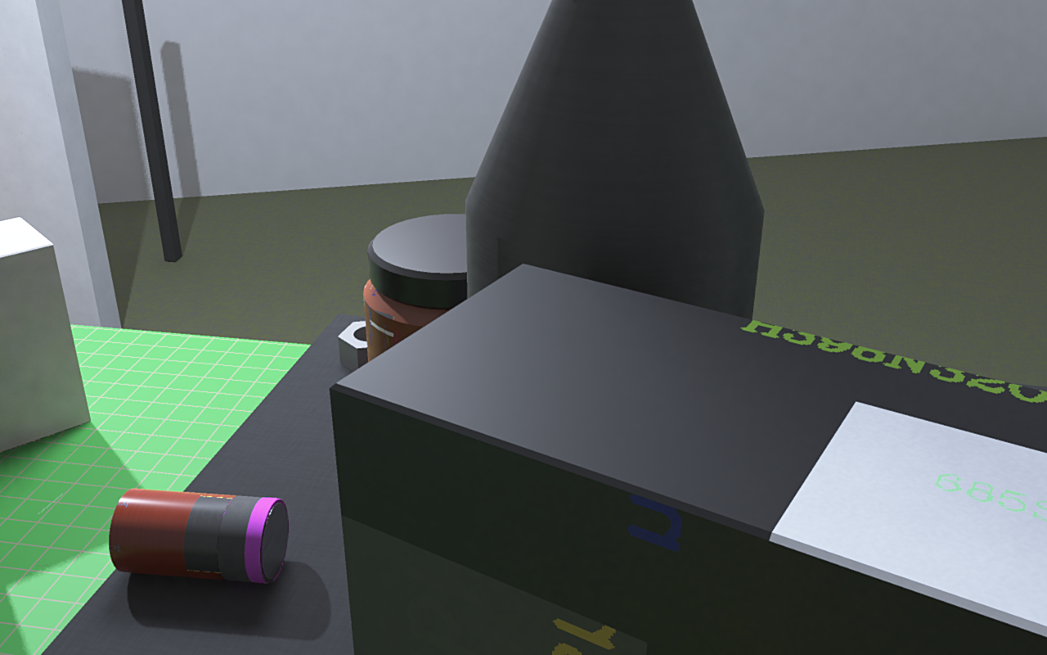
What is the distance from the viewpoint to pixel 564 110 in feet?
0.768

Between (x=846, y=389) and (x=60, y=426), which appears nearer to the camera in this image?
(x=846, y=389)

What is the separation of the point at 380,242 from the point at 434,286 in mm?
39

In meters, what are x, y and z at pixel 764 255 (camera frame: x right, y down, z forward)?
(0.717, -0.213, 3.088)

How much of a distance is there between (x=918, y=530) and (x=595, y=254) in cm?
11.5

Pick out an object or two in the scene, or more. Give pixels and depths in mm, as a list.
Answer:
- battery [199,535]: 397 mm

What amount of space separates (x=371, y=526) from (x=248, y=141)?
3.510m

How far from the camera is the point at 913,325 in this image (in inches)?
105.37

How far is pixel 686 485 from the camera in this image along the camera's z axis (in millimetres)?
140

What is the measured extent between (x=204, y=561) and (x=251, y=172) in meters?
3.310

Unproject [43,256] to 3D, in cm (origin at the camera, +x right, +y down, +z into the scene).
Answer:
(-22.1, -3.3, 47.8)

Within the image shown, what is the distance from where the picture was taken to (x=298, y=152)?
11.664ft

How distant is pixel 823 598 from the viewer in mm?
130

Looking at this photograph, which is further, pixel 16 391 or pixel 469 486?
pixel 16 391

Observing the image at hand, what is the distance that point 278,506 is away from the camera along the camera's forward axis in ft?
1.352

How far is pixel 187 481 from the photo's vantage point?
1.563ft

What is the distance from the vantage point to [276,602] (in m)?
0.403

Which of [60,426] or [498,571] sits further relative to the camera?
[60,426]
